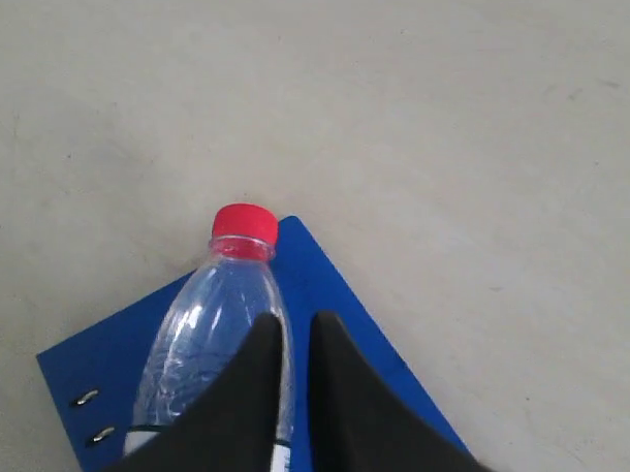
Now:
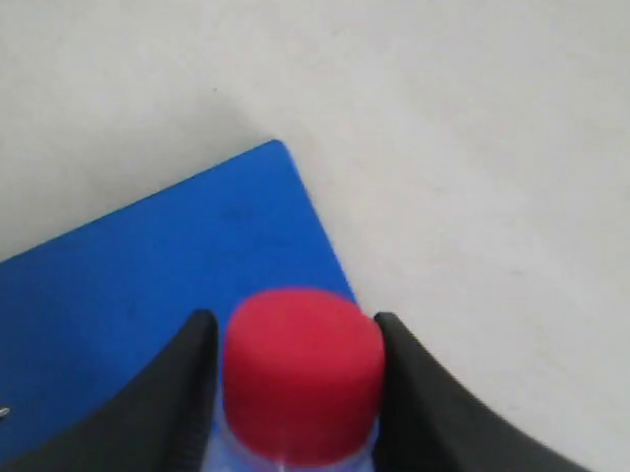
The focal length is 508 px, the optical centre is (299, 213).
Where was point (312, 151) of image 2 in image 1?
[318, 221]
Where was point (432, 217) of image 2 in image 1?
[415, 254]
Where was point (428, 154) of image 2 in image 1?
[402, 211]
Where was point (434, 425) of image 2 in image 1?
on the gripper
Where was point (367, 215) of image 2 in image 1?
[366, 259]
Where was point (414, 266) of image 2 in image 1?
[409, 292]
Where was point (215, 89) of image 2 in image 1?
[245, 190]
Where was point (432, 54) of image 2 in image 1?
[391, 147]
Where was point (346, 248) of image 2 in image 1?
[354, 285]
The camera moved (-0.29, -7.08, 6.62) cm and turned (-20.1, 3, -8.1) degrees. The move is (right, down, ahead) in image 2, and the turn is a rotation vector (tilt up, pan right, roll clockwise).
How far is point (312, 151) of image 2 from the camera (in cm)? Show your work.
In image 1: (318, 221)
Lens distortion: small
With the camera's turn undone = (318, 221) rotated by (20.1, -3, 8.1) degrees = (303, 38)
Shift in y = 38 - 151 = -113 px
Pixels from centre = 38 - 213 = -175 px
Depth = (focal length × move down - pixels from centre × move ahead) / shift = (508 × (-7.08) - (-175) × 6.62) / (-113) = (-3596.64 - (-1158.5)) / (-113) = -2438.14 / (-113) = 21.6 cm
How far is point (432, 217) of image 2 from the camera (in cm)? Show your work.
In image 1: (415, 254)
Lens distortion: small
With the camera's turn undone = (415, 254) rotated by (20.1, -3, 8.1) degrees = (396, 88)
Shift in y = 88 - 217 = -129 px
Pixels from centre = 88 - 213 = -125 px
Depth = (focal length × move down - pixels from centre × move ahead) / shift = (508 × (-7.08) - (-125) × 6.62) / (-129) = (-3596.64 - (-827.5)) / (-129) = -2769.14 / (-129) = 21.5 cm
